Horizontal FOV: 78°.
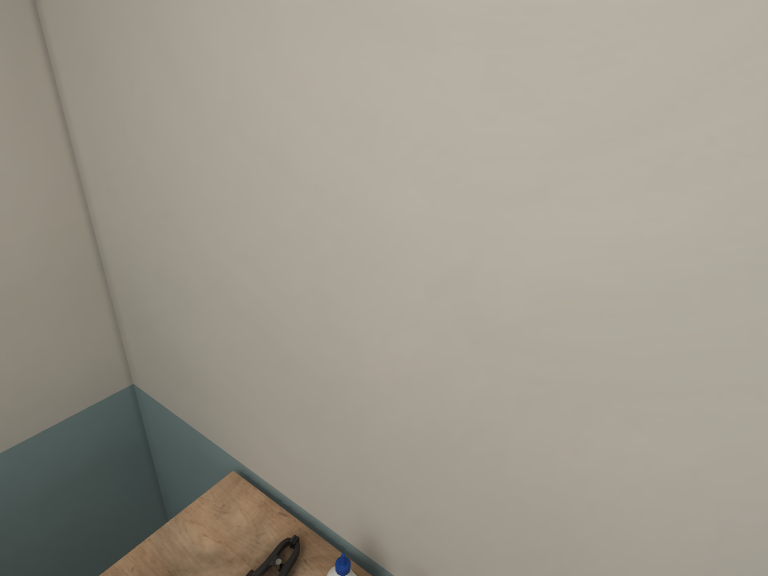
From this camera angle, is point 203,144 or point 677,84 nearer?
point 677,84

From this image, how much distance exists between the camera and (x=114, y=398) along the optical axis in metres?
1.458

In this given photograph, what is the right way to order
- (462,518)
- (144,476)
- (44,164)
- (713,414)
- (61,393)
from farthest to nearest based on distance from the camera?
(144,476), (61,393), (44,164), (462,518), (713,414)

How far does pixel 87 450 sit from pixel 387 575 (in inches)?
39.74

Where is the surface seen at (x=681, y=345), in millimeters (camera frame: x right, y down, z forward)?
(314, 61, 499)

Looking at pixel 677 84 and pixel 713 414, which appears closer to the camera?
pixel 677 84

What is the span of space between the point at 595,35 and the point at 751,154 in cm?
17.4

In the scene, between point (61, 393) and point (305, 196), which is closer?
point (305, 196)

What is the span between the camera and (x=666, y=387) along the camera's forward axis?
52.4 cm

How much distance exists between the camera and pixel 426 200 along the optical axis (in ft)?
2.029

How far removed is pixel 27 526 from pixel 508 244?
1590mm

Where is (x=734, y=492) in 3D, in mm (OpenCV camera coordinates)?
(387, 226, 522)

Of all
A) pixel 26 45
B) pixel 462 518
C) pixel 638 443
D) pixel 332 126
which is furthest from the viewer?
pixel 26 45

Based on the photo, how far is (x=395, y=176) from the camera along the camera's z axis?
0.633 meters

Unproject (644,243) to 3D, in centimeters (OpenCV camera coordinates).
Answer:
(26.7, -4.6, 48.4)

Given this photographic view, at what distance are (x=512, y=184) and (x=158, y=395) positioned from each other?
4.164ft

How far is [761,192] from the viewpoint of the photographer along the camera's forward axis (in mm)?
415

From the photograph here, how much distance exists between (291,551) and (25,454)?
0.816 metres

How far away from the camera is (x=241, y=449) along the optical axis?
3.968 ft

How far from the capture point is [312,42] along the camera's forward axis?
634 millimetres

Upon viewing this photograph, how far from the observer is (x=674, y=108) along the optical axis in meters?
0.429

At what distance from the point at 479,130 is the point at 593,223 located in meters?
0.164

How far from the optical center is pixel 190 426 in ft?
4.430
